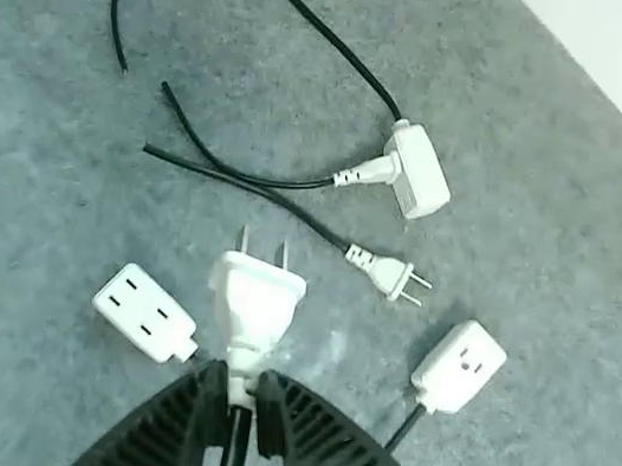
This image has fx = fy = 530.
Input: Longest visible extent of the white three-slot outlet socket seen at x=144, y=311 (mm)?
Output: 58 mm.
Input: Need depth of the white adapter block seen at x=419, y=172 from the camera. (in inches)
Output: 12.0 in.
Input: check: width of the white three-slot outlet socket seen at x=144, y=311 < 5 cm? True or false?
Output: True.
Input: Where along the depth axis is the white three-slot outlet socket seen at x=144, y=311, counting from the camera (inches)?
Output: 10.8 in.
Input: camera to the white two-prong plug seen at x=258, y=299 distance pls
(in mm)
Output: 139 mm.
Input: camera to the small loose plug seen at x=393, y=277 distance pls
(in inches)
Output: 12.3 in.
